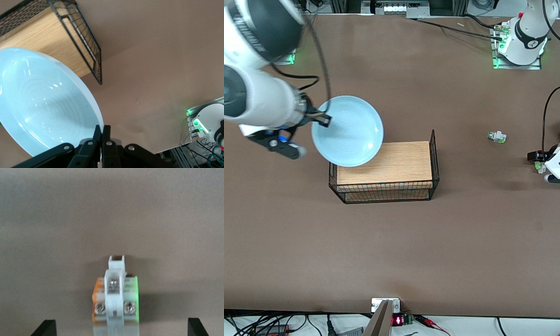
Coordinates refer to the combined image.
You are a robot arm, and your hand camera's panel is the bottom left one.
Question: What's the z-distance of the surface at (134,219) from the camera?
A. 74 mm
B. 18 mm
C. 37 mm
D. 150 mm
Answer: D

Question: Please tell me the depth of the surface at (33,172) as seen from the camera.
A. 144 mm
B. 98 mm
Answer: A

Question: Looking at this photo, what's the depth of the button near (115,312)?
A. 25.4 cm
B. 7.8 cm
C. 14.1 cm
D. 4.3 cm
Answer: C

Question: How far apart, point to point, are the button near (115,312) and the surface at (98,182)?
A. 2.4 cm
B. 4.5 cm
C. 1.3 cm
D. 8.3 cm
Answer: D

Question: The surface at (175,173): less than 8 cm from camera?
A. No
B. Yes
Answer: A

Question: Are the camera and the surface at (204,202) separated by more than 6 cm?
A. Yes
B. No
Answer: A

